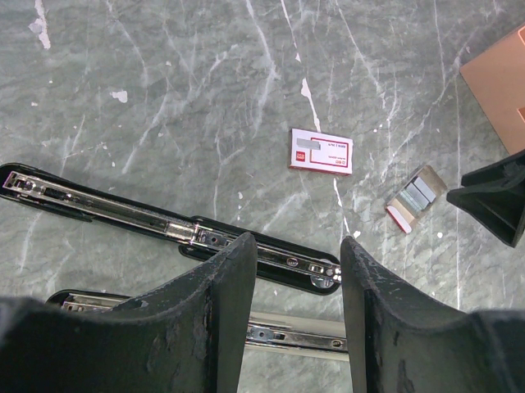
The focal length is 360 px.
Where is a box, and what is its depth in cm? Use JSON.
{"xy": [321, 151], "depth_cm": 36.3}
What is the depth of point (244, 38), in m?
0.362
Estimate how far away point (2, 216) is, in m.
0.265
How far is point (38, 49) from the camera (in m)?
0.290
